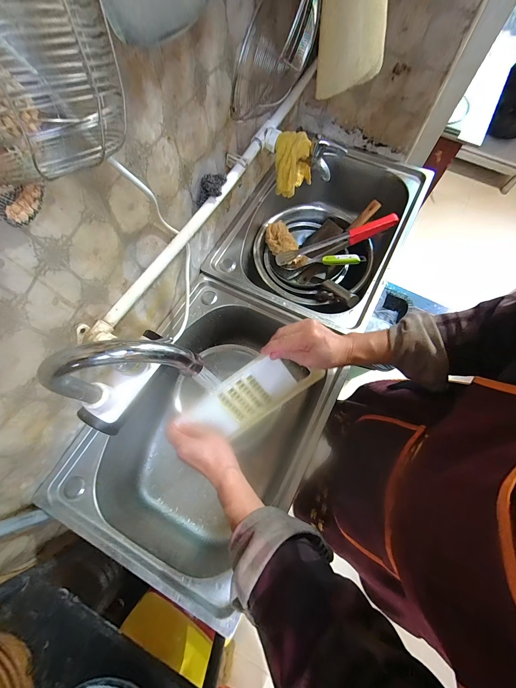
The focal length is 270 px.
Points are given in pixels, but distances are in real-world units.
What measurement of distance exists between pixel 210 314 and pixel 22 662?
636 millimetres

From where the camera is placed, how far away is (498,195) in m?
1.791

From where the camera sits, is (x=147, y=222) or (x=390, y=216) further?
(x=390, y=216)

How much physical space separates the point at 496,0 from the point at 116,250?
2.722 ft

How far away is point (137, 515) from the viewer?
564 mm

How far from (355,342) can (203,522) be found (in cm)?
53.3

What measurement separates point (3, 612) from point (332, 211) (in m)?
1.142

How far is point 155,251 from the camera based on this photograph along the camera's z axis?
0.489m

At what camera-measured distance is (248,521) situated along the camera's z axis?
0.332 meters

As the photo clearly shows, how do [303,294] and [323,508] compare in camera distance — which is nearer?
[323,508]

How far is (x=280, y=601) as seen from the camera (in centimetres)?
25.4

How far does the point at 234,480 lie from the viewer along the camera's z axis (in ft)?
1.263

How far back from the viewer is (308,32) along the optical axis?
38.0 centimetres

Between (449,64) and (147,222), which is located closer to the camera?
(147,222)

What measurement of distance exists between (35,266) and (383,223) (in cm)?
75.2

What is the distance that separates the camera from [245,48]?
1.538 feet

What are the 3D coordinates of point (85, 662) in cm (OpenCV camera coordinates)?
(-27.0, 50.2, 41.6)

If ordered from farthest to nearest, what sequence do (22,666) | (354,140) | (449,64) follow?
(354,140)
(449,64)
(22,666)

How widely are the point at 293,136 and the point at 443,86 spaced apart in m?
0.360

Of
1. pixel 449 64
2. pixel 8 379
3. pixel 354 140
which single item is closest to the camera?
pixel 8 379

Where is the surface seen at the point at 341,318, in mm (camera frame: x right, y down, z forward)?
(190, -55, 616)

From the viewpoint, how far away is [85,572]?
2.033 feet

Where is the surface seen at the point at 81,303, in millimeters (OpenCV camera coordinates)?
(-247, -55, 396)
